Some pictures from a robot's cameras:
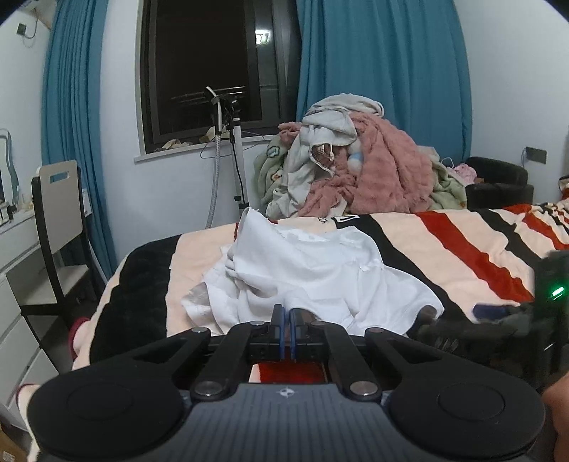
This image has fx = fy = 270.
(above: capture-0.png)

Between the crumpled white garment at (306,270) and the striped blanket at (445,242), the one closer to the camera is the crumpled white garment.
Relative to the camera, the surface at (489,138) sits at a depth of 150 cm.
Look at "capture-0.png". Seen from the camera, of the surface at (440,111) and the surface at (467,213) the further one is the surface at (440,111).
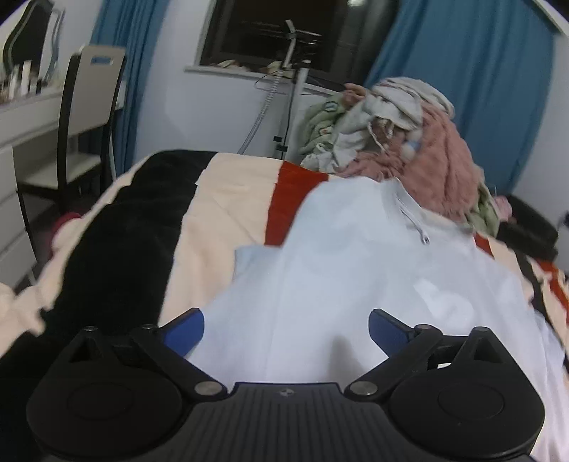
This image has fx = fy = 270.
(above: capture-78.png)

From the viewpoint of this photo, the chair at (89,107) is 73 cm away.
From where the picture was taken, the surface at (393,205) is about 45 cm away.
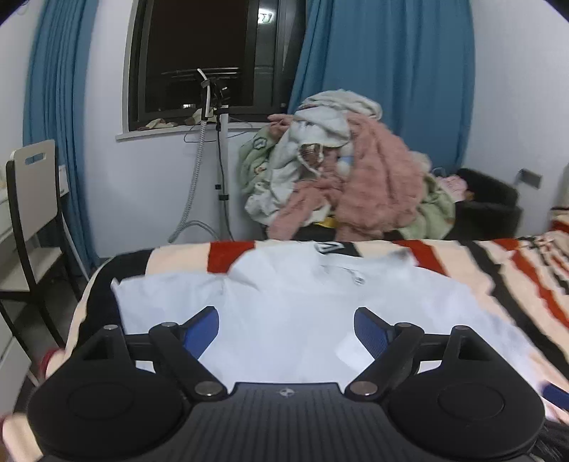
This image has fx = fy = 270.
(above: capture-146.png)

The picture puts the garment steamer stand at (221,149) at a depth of 115 cm.
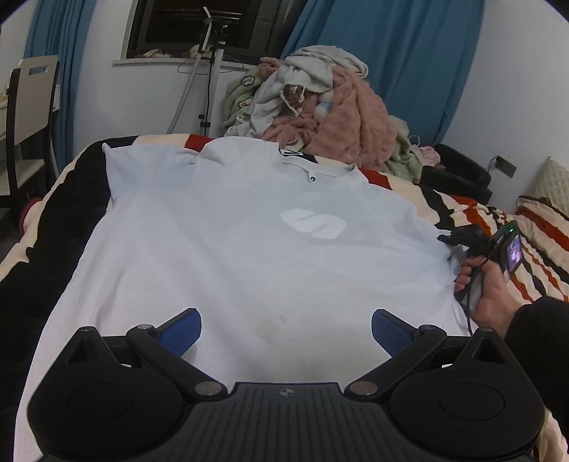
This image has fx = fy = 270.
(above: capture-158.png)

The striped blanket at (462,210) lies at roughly 71 cm from the camera.
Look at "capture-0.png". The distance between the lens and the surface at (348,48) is 132 cm.
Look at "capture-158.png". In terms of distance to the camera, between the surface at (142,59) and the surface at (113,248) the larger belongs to the surface at (142,59).
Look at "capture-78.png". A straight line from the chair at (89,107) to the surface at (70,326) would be 108 cm long.
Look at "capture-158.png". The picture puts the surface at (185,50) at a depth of 125 cm.
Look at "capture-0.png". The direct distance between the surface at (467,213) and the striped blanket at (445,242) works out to 21 cm.
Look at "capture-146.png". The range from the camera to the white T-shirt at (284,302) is 41 cm.
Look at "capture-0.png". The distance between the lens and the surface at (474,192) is 108 cm.
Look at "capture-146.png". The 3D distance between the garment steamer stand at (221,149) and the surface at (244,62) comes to 75 cm.
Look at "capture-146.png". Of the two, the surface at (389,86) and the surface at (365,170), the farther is the surface at (389,86).
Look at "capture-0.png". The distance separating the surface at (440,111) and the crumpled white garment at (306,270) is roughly 205 cm.
